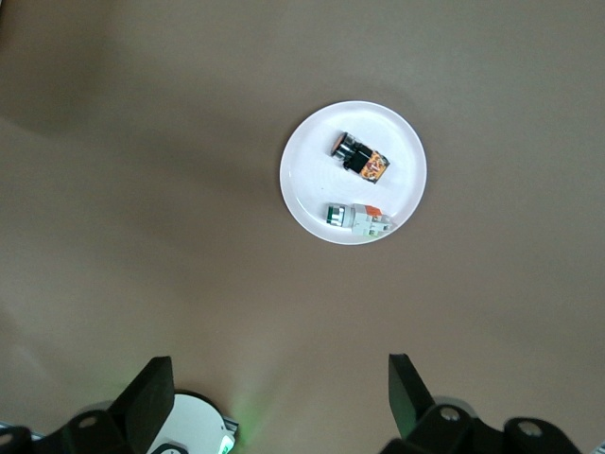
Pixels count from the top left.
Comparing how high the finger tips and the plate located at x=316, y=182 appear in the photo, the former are lower.
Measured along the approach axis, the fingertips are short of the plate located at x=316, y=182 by 0.332 meters.
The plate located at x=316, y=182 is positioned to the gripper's right.
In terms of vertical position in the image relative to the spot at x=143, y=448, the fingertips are further up.
